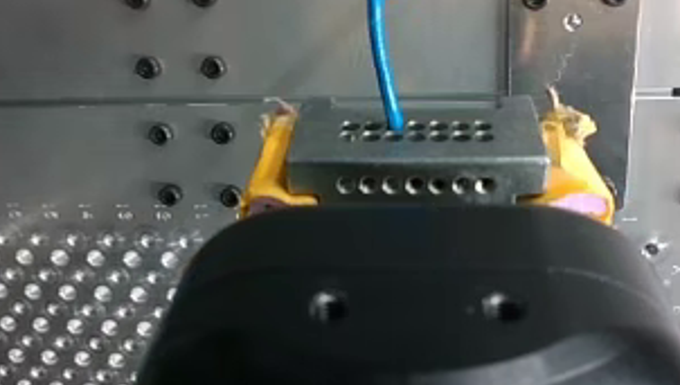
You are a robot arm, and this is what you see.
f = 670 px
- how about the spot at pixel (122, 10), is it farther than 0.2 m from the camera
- yes
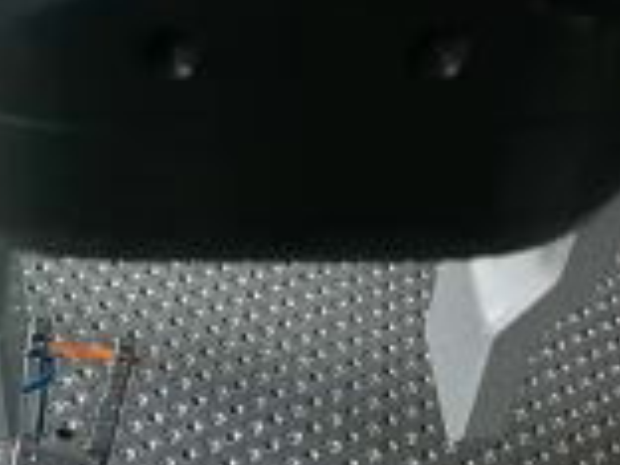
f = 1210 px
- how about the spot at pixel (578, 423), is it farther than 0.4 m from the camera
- yes
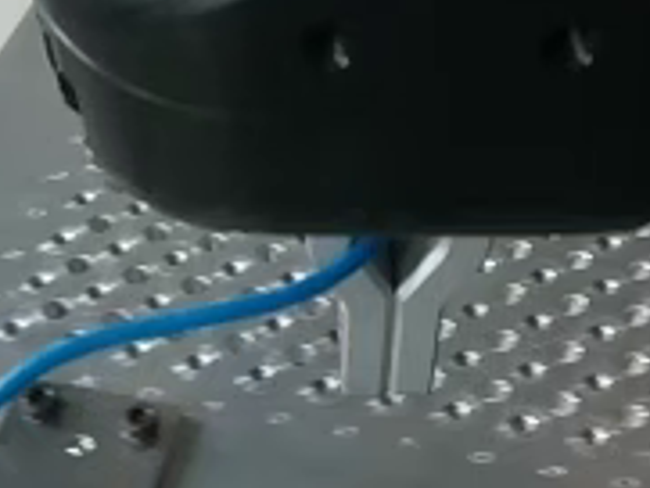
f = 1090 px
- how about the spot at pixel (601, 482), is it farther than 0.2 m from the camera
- yes
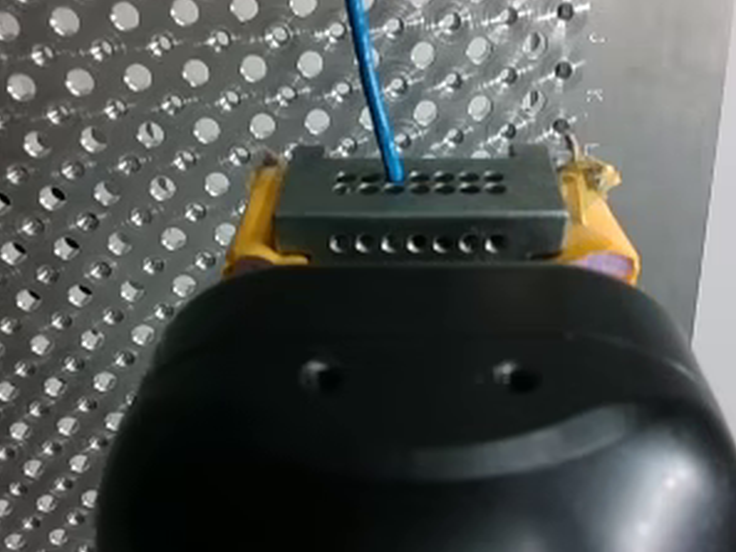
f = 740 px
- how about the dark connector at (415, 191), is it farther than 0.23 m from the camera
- no
